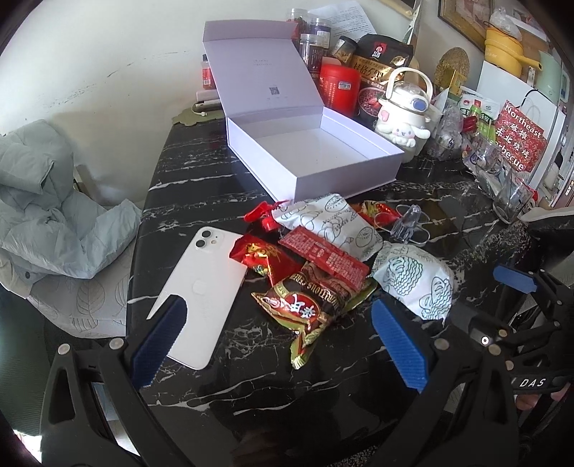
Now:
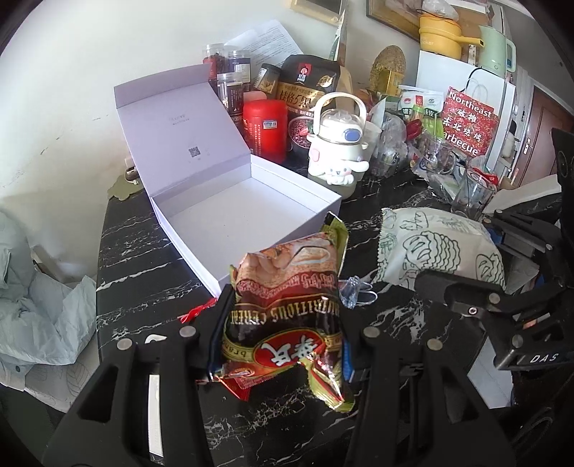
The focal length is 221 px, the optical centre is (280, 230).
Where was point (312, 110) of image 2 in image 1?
[383, 83]
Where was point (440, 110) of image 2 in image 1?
[495, 118]
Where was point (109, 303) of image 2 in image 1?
[161, 200]
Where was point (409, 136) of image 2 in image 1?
[465, 129]
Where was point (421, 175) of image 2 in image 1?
[470, 168]
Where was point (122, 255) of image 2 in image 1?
[185, 164]
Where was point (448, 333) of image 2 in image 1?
[483, 298]
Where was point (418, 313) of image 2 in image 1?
[459, 270]
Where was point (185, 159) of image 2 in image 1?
[265, 95]
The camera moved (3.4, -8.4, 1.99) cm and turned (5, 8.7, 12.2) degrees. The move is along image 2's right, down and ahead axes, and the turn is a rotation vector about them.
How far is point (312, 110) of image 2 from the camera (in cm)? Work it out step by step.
In image 1: (383, 83)
Lens distortion: too large to triangulate
Estimated depth ≈ 45.1 cm
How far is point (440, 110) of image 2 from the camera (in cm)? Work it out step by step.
In image 1: (495, 118)
Lens distortion: too large to triangulate
Estimated depth ≈ 55.6 cm
